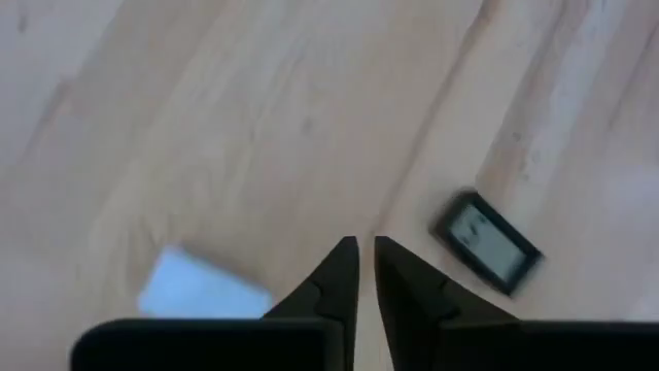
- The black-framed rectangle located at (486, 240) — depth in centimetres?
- That's 19.7cm.
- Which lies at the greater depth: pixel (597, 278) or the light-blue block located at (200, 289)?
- That's pixel (597, 278).
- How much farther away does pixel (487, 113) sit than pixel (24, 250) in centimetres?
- Around 4.2cm deeper.
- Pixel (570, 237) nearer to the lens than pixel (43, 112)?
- No
